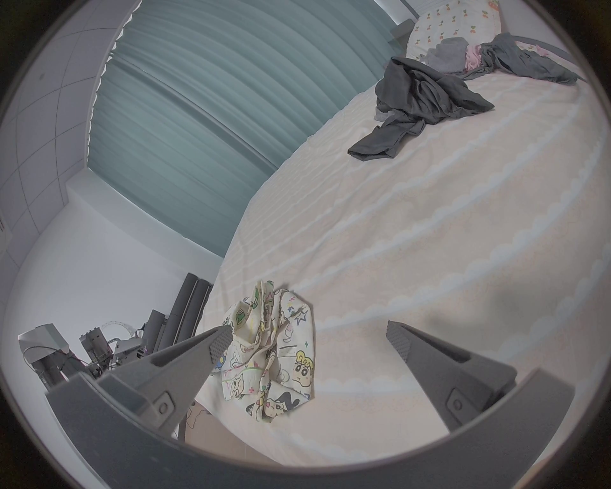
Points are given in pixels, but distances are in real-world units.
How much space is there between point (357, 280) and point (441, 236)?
11.4 centimetres

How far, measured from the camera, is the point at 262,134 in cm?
126.4

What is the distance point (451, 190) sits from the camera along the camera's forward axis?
159 millimetres

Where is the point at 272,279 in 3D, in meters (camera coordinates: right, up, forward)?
(-0.077, -0.080, 0.378)

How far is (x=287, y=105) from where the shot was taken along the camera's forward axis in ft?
3.596

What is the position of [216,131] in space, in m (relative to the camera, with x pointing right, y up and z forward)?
(-0.810, 1.037, 1.199)

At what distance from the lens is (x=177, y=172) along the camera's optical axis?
1422 millimetres

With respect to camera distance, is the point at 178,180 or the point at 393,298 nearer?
the point at 393,298

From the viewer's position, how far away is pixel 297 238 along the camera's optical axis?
0.393 m

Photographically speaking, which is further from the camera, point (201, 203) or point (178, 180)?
point (201, 203)

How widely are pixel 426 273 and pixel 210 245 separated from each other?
8.426 ft

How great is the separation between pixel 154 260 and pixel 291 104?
93.08 inches

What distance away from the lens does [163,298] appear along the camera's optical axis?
1.607 metres

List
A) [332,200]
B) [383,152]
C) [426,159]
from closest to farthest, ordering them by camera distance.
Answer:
1. [426,159]
2. [383,152]
3. [332,200]

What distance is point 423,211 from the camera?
18.0 cm

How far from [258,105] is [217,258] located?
81.94 inches

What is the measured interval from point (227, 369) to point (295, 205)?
18.08 inches

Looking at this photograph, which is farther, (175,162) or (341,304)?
(175,162)

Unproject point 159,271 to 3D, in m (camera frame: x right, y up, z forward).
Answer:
(-1.894, -0.334, 1.691)

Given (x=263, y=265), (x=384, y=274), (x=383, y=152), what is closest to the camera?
(x=384, y=274)

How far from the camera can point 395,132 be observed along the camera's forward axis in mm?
265

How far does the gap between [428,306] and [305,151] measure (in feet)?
3.186

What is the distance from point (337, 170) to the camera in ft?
1.388
